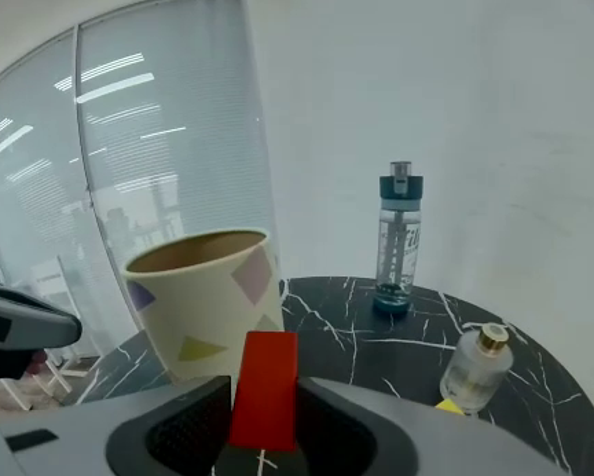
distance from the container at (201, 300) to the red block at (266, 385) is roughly 9.3 centimeters
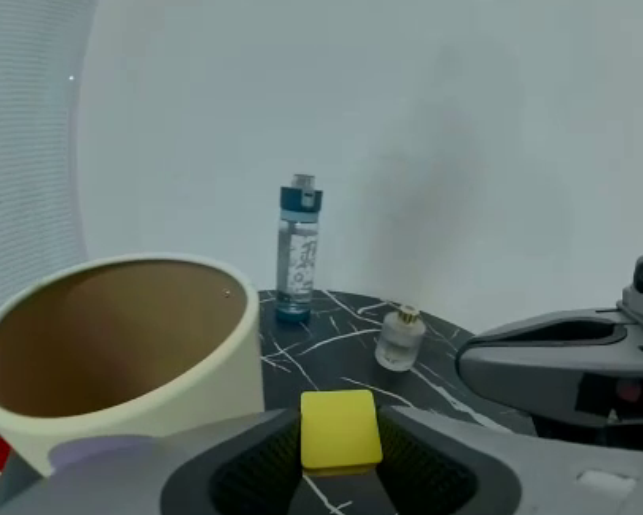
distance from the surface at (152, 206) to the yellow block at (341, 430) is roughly 110.8 centimeters
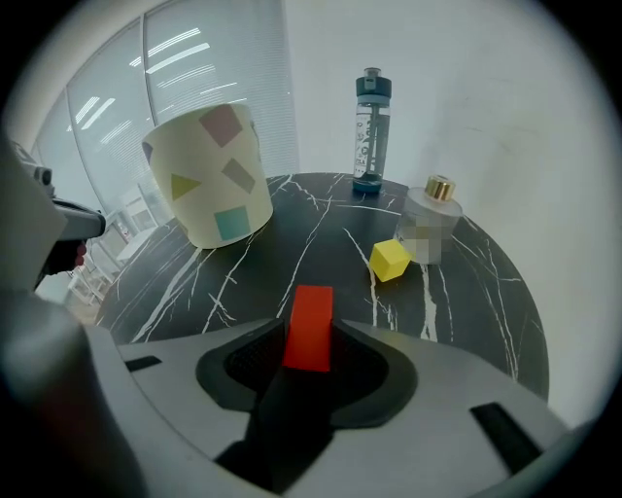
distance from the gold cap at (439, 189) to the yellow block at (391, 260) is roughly 9.3 centimeters
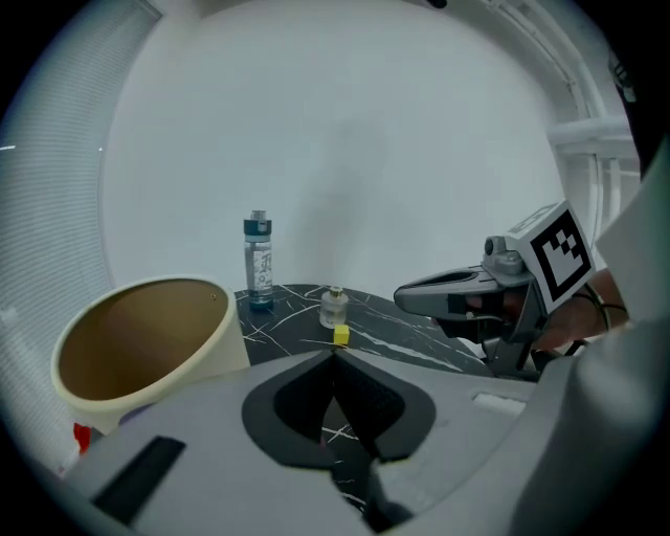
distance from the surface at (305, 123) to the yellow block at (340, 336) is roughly 76.2 centimeters
